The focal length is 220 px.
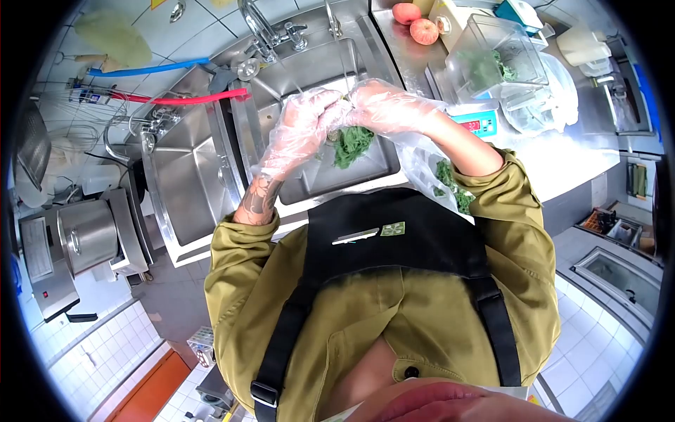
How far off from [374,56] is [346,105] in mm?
401

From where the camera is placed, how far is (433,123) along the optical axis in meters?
0.22

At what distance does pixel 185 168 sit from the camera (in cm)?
82.0

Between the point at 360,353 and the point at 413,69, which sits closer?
the point at 360,353

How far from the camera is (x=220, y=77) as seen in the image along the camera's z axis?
0.51m

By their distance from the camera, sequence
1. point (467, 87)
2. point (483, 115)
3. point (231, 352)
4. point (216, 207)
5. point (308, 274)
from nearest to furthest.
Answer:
point (231, 352) < point (308, 274) < point (467, 87) < point (483, 115) < point (216, 207)

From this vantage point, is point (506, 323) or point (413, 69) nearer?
point (506, 323)

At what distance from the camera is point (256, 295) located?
250mm

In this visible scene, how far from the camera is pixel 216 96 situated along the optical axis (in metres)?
0.53

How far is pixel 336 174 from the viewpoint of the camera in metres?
0.85

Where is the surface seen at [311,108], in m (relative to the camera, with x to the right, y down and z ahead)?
(-0.034, -0.123, 0.236)

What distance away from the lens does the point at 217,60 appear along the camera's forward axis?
463 millimetres

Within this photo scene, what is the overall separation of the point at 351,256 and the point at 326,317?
0.10m

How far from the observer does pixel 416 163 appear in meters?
0.48

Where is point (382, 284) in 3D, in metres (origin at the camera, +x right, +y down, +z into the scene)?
(0.044, 0.075, 0.216)

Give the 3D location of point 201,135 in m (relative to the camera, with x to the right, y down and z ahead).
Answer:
(-0.716, -0.394, 0.899)

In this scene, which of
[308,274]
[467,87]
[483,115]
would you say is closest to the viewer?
[308,274]

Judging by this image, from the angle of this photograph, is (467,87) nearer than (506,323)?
No

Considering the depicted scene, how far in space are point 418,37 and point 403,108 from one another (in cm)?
41.9

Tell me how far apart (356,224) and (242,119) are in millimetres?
486

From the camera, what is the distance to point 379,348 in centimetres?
15.8

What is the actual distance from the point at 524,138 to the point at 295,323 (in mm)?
788

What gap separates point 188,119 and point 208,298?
94.4cm
